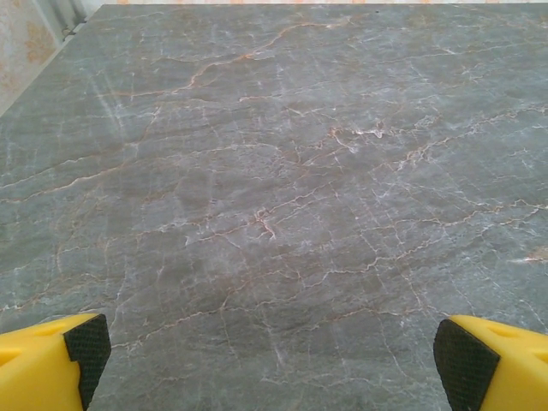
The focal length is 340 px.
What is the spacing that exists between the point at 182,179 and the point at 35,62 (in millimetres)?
306

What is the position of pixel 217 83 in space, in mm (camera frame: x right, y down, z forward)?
(-44, -105, 286)

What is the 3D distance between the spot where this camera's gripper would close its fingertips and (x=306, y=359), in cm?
6.9

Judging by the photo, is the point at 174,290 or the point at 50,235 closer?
the point at 174,290

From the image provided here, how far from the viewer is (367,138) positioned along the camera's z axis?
0.238m

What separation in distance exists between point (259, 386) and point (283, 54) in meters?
0.275

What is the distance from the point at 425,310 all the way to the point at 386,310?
19mm

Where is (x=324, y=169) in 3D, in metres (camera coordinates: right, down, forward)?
(0.035, -0.024, 0.221)

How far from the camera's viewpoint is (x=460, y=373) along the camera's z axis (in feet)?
0.272

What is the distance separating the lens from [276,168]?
223 mm

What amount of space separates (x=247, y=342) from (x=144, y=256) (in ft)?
0.248

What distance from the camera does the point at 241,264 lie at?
0.182m

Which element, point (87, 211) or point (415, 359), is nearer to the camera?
point (415, 359)

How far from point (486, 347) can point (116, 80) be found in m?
0.322

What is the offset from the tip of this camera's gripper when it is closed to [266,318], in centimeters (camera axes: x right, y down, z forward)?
(-0.3, 2.0, 7.0)

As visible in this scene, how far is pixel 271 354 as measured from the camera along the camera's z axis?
0.153m

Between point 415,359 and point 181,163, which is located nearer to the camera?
point 415,359

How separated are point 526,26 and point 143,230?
0.393m

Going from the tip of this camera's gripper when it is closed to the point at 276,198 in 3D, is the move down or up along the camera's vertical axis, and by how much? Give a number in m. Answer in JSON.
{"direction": "up", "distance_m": 0.040}

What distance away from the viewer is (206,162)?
229 mm

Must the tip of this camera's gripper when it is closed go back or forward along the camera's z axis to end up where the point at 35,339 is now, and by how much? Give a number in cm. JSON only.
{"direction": "back", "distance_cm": 2.0}

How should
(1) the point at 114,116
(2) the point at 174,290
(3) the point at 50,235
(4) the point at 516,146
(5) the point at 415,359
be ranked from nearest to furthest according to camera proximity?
(5) the point at 415,359, (2) the point at 174,290, (3) the point at 50,235, (4) the point at 516,146, (1) the point at 114,116

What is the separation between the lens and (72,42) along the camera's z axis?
0.344 meters

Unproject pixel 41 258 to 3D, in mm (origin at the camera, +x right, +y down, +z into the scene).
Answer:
(-129, 29, 189)

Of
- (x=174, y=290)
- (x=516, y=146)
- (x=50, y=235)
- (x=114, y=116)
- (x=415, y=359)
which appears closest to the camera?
(x=415, y=359)

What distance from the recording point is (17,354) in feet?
0.223

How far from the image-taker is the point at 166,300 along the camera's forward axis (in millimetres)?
171
